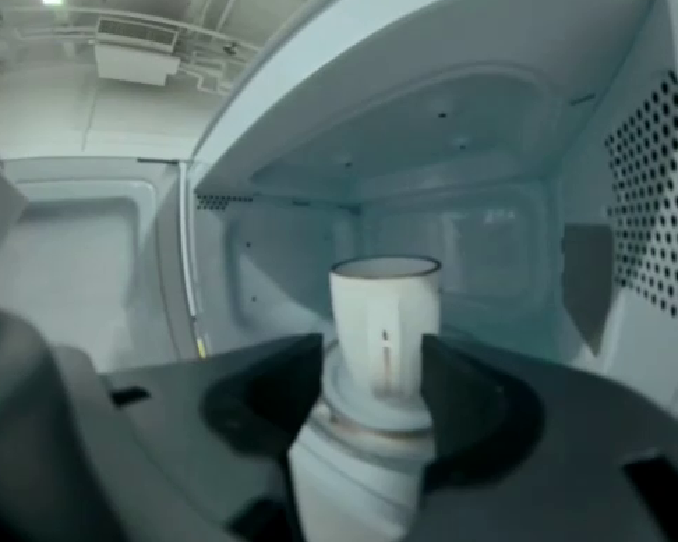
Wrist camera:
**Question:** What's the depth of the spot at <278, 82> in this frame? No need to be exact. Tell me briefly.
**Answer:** Somewhere near 6 centimeters.

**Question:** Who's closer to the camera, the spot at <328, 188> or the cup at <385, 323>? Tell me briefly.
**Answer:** I'd say the cup at <385, 323>.

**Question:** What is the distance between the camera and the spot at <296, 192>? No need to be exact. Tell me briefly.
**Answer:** About 24 centimeters.

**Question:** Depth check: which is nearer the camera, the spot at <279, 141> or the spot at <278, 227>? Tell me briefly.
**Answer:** Going with the spot at <279, 141>.

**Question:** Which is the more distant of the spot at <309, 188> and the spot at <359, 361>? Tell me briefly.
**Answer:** The spot at <309, 188> is the more distant one.

